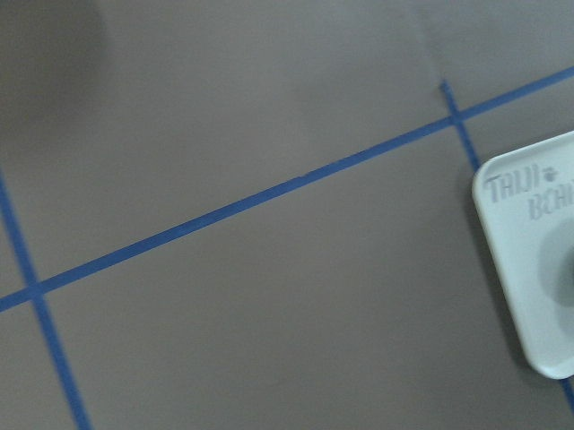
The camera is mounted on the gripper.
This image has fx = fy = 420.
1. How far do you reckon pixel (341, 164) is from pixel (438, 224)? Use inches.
approximately 4.2 in
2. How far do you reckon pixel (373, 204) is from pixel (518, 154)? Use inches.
approximately 6.0 in
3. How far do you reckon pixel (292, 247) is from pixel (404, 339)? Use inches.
approximately 5.2 in
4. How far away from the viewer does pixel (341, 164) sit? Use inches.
approximately 15.2 in
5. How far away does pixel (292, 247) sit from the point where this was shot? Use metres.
approximately 0.373 m
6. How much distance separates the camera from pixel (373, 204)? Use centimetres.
approximately 38.7 cm
